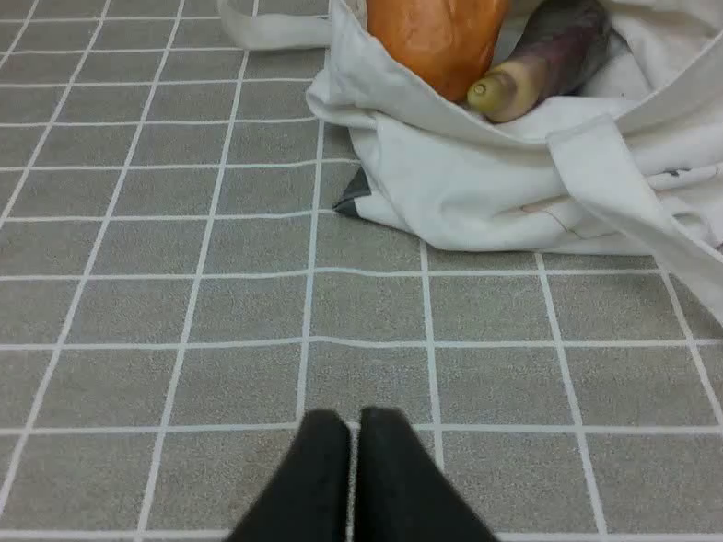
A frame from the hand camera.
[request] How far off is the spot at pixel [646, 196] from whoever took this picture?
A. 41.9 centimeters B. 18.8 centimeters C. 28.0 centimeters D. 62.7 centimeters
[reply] C
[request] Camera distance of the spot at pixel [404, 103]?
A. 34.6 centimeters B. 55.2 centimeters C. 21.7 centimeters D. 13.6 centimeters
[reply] A
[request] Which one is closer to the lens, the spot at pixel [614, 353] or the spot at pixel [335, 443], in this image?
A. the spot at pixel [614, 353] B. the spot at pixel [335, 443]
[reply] B
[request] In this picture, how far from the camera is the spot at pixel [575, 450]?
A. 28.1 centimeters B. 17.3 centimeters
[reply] A
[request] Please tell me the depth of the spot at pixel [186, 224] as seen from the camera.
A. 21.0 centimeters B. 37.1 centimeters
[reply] B
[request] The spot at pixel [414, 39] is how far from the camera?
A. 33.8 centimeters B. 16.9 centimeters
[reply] A
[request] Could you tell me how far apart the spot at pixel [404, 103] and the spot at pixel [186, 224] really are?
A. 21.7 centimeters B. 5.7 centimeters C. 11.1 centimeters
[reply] C
